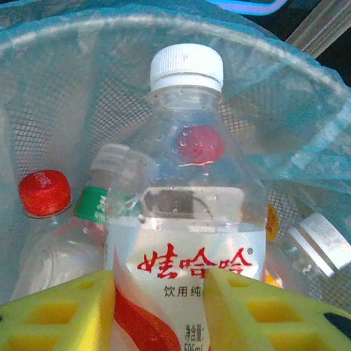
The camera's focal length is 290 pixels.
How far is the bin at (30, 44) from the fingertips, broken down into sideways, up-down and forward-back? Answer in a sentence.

In the tool frame, the bin at (30, 44) is offset from the fingertips by 4.9 centimetres left, 7.0 centimetres up and 5.0 centimetres forward.

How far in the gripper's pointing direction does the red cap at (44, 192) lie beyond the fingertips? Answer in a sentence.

Moving straight along its axis, the tool tip reaches the level of the red cap at (44, 192) after 8.2 centimetres.

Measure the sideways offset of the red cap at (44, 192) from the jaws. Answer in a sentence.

The side offset from the fingertips to the red cap at (44, 192) works out to 6.8 centimetres left.

